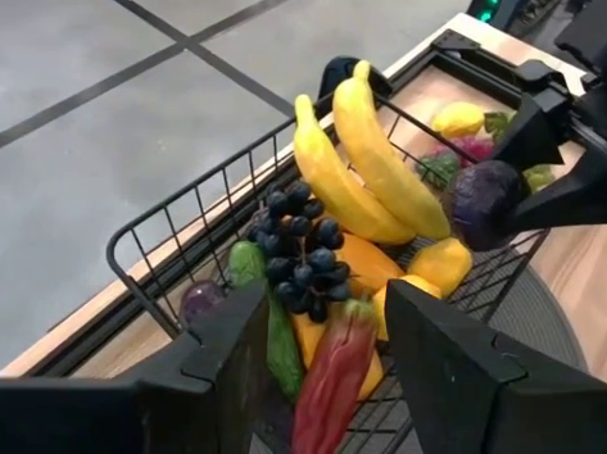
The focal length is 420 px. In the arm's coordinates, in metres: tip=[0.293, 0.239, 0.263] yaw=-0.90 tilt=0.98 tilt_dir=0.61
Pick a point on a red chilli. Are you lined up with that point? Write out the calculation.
Red chilli: pixel (331, 369)
Where the gripper would land if lowered vertically: (281, 450)
Gap right in the image ≈ 0.031 m
Gap up in the image ≈ 0.043 m
Image right, in the arm's axes = (cos(yaw), sin(yaw)) = (cos(-0.90), sin(-0.90)) = (0.622, -0.783)
Image up, in the arm's axes = (-sin(yaw), cos(yaw)) = (0.783, 0.622)
Move = gap right * image right + gap up * image up = 0.031 * (0.622, -0.783) + 0.043 * (0.783, 0.622) = (0.053, 0.002) m
Target = tip + move = (0.293, 0.239) + (0.053, 0.002) = (0.346, 0.241) m
Length of the move = sqrt(0.053^2 + 0.002^2) = 0.053 m
Lined up (within 0.02 m)? 0.053 >= 0.02, so no
